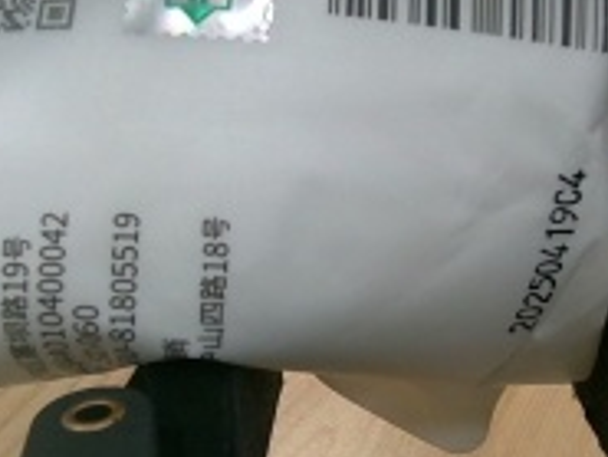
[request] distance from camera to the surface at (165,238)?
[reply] 69 mm.
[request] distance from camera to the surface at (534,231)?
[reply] 71 mm.
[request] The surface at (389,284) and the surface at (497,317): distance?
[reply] 13 mm.
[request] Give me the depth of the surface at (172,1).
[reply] 72 mm.
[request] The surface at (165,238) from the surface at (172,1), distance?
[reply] 24 mm.
